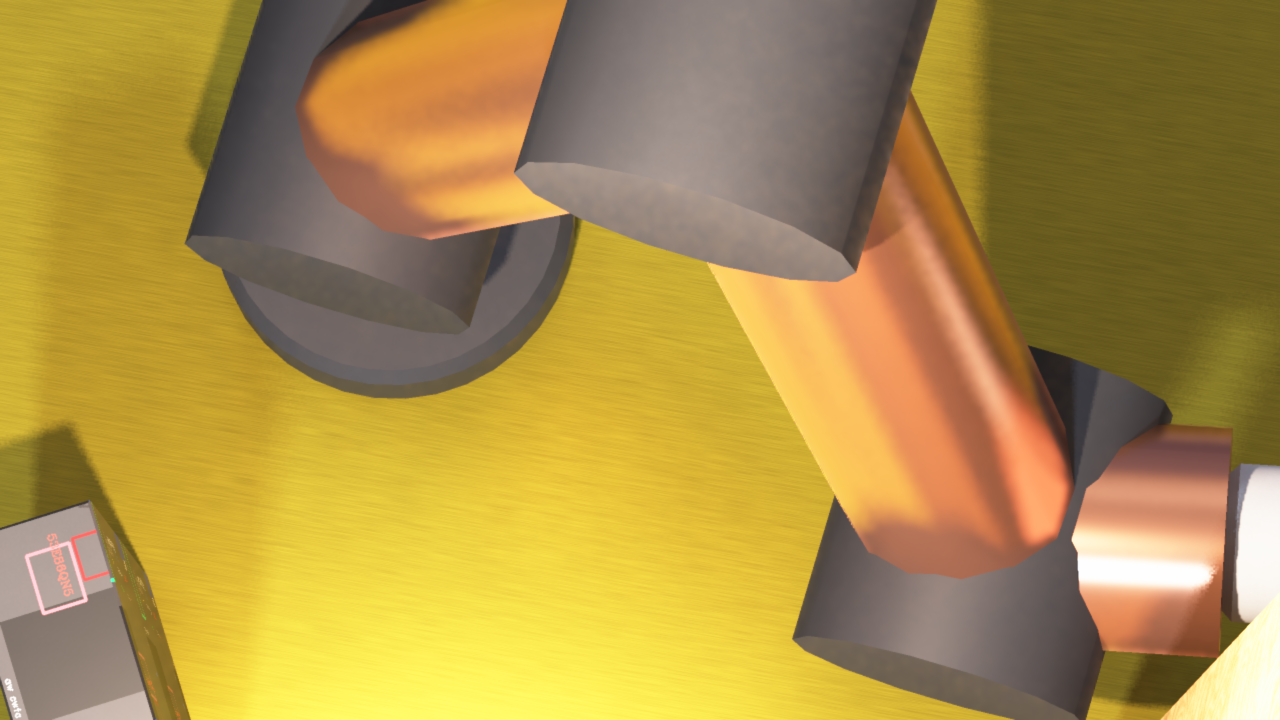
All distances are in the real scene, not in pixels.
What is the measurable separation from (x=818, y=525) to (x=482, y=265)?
18.6 centimetres

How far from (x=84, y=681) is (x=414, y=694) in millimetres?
195

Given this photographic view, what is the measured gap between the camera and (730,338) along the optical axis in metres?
1.69

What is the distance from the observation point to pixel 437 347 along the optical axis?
5.434ft

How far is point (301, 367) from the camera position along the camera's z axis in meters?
1.67

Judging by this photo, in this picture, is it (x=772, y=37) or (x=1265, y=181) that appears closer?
(x=772, y=37)

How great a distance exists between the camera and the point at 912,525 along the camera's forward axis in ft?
4.80

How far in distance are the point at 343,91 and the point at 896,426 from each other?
0.632 feet

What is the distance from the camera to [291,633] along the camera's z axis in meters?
1.68

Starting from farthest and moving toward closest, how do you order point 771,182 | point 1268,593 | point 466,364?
point 466,364, point 1268,593, point 771,182

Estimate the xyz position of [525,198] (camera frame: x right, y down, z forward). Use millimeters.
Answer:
(-30, -43, 1406)

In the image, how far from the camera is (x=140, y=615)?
1577 millimetres

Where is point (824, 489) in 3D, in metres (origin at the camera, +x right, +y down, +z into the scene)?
(0.059, 0.041, 1.684)

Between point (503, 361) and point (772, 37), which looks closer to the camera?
point (772, 37)

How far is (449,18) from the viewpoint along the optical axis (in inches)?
55.90

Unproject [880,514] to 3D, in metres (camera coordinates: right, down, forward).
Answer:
(0.066, 0.043, 1.461)

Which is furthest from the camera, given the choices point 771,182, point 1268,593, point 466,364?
point 466,364

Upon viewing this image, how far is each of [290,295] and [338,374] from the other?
7.0cm

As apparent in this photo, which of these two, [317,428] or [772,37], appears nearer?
[772,37]

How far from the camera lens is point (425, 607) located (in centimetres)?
167.8

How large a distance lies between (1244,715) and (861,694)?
514mm

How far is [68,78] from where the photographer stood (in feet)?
5.60

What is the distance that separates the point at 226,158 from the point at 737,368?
0.22m
